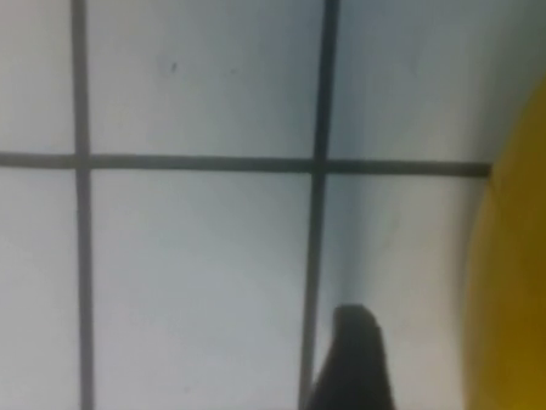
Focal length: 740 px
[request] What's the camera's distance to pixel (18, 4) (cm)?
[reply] 12.2 centimetres
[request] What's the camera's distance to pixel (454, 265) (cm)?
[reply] 13.9 centimetres
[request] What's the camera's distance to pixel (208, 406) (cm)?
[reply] 14.5 centimetres
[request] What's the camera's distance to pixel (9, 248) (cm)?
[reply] 13.6 centimetres
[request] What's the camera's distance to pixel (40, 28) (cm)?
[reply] 12.4 centimetres
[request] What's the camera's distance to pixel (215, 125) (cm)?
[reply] 13.1 centimetres
